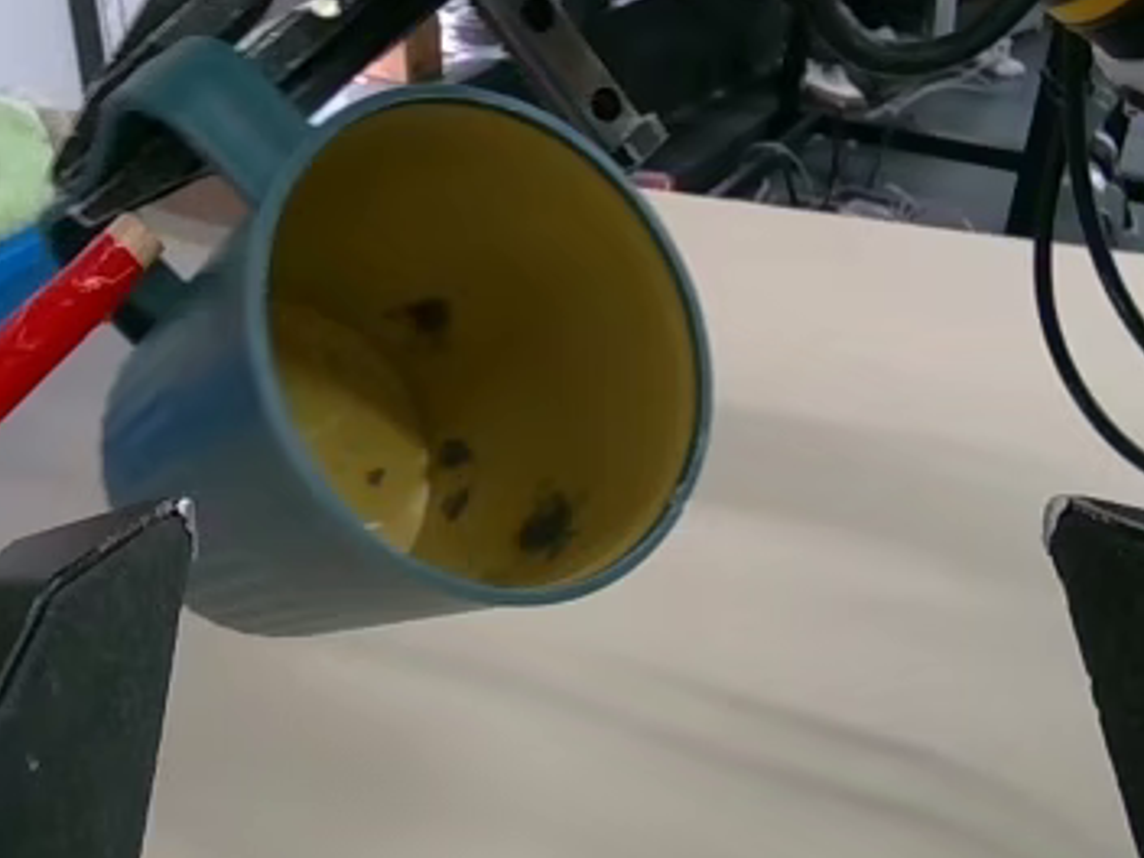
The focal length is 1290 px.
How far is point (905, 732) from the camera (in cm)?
38.4
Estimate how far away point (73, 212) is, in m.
0.206
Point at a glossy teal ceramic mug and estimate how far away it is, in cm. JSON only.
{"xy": [424, 394], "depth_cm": 25.1}
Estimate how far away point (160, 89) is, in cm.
18.5
